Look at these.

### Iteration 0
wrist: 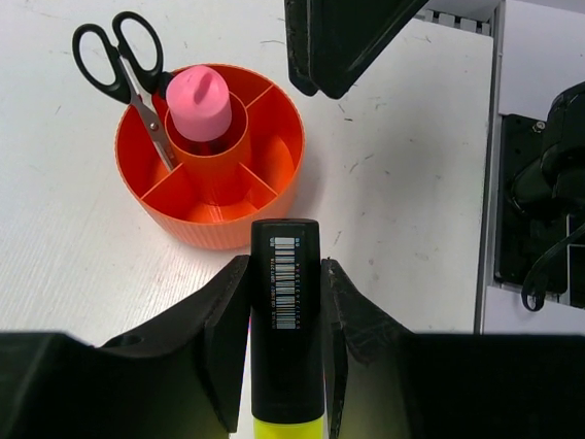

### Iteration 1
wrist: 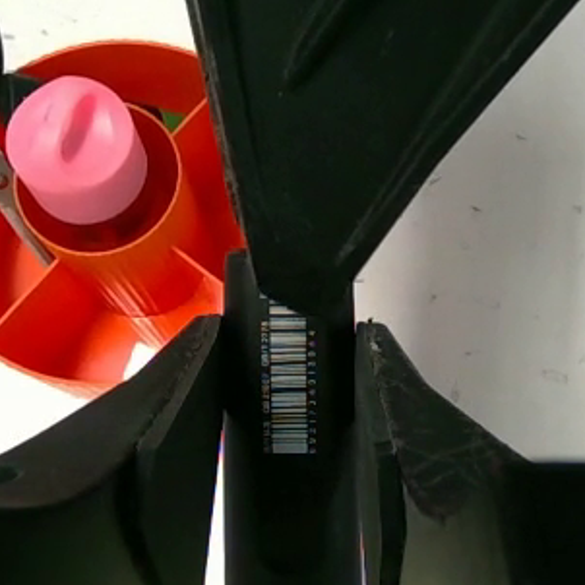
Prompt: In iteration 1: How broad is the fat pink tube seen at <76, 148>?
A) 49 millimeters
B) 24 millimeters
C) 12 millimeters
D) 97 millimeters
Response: A)

